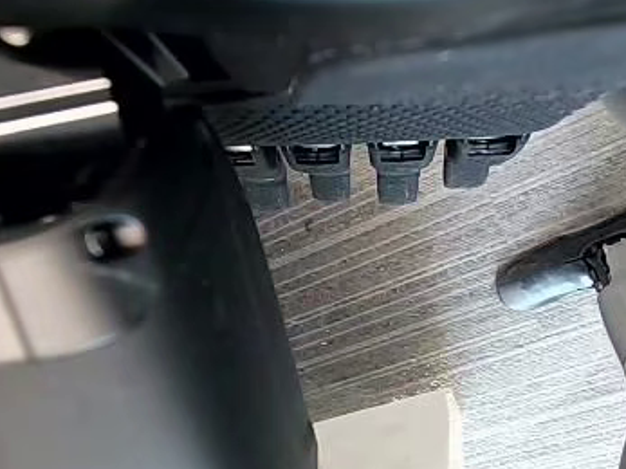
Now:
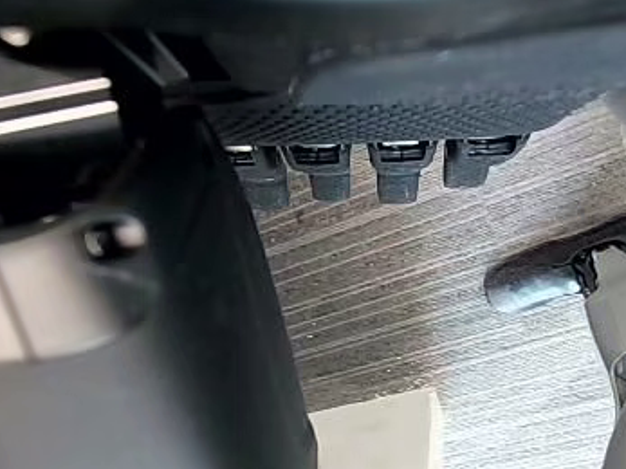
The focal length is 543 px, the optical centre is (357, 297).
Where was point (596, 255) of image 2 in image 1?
[607, 248]
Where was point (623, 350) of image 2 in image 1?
out of view
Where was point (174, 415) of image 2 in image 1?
on the gripper
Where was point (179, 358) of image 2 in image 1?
on the gripper
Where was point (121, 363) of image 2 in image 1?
on the gripper
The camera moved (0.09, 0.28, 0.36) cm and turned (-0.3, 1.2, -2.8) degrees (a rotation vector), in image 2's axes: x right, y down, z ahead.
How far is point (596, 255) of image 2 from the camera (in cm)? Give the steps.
Same point in image 1: (607, 248)
Lens distortion: small
Without the rotation = (607, 248) rotated by (0.3, -1.2, 2.8) degrees = (596, 257)
Disparity in y = 257 - 255 = 2 px, too small to triangulate
Depth by eye ≈ 60.8 cm
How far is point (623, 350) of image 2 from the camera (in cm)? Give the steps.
Same point in image 1: out of view, so can't triangulate
Depth by eye ≈ 38.6 cm
